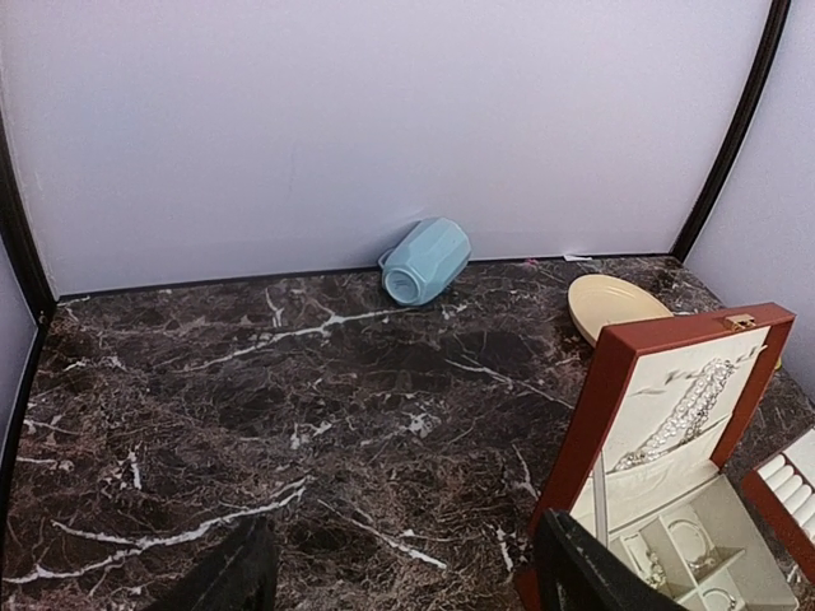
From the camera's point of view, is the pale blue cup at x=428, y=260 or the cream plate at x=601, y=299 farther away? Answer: The cream plate.
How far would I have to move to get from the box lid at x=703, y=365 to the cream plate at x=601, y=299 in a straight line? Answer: 36.5 cm.
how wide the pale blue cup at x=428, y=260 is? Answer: 7.4 cm.
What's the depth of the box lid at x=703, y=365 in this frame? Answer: 25.6 cm.
